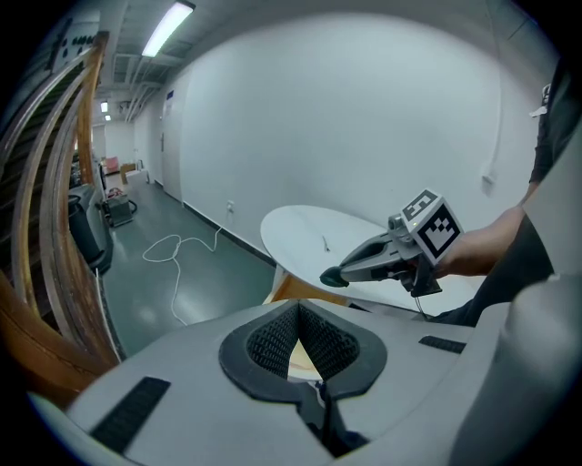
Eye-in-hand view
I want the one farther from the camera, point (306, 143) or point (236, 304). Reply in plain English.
Point (236, 304) lies farther out.

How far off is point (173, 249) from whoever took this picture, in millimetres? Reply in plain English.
About 1120 mm from the camera.

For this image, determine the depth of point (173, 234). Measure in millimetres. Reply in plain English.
Estimated at 1297 mm.

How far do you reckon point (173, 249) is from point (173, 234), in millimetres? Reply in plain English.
It's about 298 mm.

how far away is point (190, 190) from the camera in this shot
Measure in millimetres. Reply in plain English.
It's 1589 mm away.

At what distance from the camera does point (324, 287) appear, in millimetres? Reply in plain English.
The depth is 292 mm.

